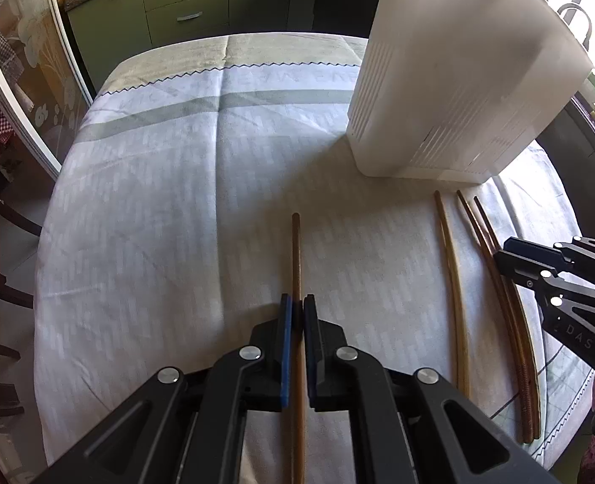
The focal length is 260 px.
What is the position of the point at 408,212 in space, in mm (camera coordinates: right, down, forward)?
(73, -19, 160)

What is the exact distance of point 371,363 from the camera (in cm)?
7.3

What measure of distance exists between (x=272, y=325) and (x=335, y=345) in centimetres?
2.7

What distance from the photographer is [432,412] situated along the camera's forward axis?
49 mm

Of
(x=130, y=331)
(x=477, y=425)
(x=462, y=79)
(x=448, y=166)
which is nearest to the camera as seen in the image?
(x=477, y=425)

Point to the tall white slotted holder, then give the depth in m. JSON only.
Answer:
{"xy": [457, 89], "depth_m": 0.093}

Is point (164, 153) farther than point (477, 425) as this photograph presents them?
Yes

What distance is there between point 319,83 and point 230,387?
240mm

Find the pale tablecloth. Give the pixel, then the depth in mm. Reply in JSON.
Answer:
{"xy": [170, 182], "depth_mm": 150}

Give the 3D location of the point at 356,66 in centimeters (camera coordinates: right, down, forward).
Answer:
(6.4, -19.1, 23.2)

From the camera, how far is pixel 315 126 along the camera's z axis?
18.2 centimetres

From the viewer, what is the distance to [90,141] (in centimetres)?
15.8

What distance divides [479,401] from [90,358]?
23.9cm

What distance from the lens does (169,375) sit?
0.214ft

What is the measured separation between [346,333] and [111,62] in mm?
1638

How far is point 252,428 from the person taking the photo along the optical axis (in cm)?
10.2

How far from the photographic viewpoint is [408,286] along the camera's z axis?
14.0cm

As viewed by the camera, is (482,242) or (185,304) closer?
(185,304)

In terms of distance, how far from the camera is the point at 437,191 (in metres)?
0.17
